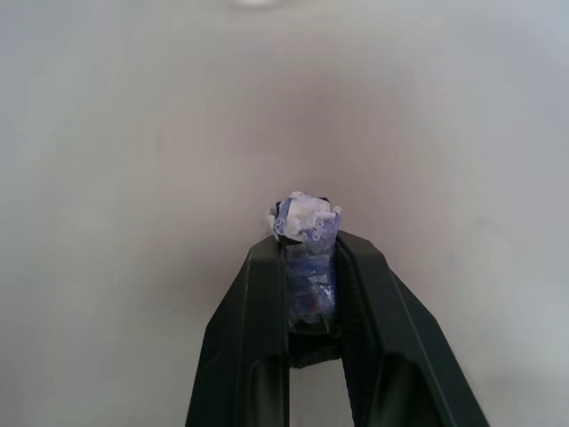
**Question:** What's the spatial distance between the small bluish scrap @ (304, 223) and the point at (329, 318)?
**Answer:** 2.3 cm

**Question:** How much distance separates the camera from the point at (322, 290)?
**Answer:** 8.0 cm

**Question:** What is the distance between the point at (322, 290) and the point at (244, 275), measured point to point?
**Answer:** 2.0 cm

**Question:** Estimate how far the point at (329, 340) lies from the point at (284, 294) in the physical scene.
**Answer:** 2.4 cm

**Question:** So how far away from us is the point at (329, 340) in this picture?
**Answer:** 8.2 cm

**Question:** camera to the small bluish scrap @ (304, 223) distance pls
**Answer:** 8.5 cm

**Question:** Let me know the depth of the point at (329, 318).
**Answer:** 8.0 cm

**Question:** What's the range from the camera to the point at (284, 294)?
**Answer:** 6.6 cm

